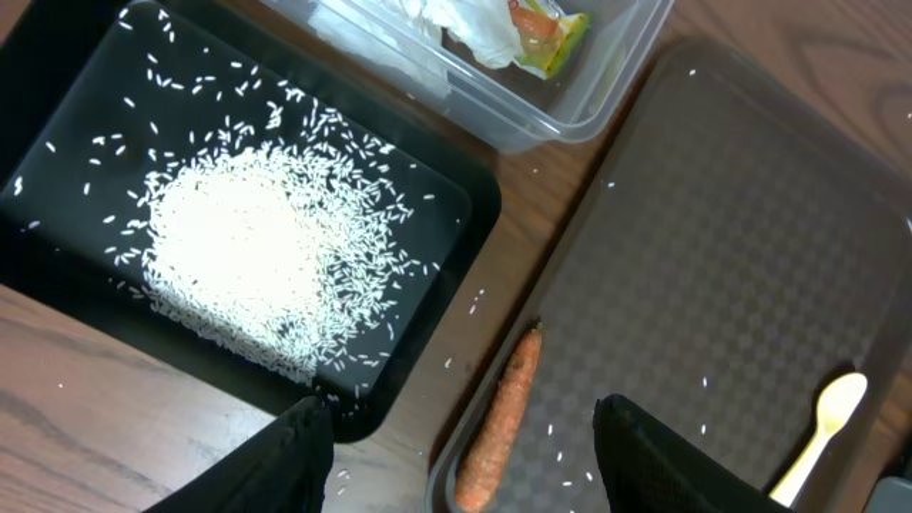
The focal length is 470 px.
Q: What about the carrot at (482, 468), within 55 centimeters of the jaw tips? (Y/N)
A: Y.
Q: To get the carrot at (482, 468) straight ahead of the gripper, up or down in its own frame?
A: To aim directly at the carrot at (482, 468), the end effector must shift, in its own frame, down.
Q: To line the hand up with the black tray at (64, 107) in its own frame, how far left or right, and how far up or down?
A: The gripper should go 23.6 centimeters to the left and 3.2 centimeters up.
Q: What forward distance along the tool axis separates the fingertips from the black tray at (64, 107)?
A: 21.3 centimeters ahead.
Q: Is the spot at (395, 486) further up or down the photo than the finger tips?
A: The spot at (395, 486) is further down in the photo.
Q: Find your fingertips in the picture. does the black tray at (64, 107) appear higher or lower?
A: In the picture, the black tray at (64, 107) appears higher than the fingertips.
